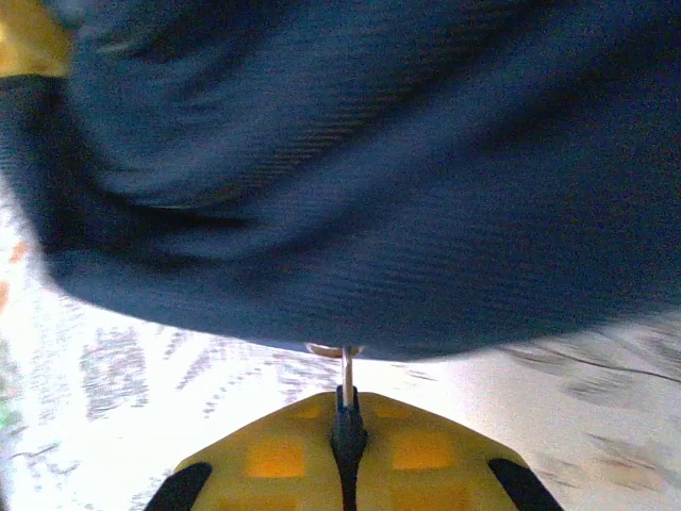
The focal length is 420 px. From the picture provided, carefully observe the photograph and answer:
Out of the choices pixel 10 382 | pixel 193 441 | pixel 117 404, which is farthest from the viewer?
pixel 10 382

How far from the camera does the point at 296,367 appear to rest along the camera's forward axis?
0.518 feet

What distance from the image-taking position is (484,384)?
12.1 centimetres

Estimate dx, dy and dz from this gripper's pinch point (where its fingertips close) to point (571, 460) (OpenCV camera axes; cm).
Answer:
(5.7, 1.7, 1.2)

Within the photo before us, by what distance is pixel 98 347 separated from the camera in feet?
0.769

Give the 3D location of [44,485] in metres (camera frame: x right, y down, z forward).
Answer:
(-0.169, 0.130, 0.232)

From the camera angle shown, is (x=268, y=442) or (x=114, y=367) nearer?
(x=268, y=442)

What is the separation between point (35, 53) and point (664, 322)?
20.1 cm

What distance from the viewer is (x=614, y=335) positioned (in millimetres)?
106

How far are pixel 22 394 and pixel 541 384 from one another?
0.314 m

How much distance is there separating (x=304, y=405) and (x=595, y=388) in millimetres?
76

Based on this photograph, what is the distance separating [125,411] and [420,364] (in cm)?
16.1

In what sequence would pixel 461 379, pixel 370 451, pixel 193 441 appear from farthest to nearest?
pixel 193 441 → pixel 461 379 → pixel 370 451

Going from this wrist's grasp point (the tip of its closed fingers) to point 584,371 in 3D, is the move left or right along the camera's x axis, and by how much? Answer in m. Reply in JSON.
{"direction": "right", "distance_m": 0.062}

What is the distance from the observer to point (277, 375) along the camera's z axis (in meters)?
0.162

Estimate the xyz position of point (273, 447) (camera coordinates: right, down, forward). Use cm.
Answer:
(-1.2, 3.3, 7.0)

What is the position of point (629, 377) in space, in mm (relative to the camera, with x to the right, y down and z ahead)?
(71, 31, 103)

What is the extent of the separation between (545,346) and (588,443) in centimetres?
2.5

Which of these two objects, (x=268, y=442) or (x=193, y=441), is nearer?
(x=268, y=442)

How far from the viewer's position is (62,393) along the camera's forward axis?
245 mm

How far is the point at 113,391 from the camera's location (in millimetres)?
218

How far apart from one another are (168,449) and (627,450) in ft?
0.575

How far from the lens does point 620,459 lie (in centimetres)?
10.0

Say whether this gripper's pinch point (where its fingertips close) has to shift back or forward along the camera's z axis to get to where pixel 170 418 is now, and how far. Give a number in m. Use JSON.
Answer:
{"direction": "forward", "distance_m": 0.096}

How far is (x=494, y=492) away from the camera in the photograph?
0.179 feet

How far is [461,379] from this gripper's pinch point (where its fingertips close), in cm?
4.6
